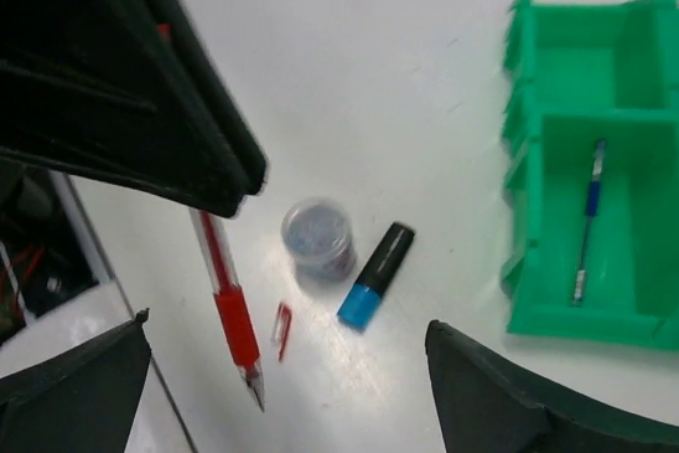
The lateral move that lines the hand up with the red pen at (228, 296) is 2.2 centimeters to the left.
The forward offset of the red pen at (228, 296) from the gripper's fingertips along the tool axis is 2.4 centimeters.
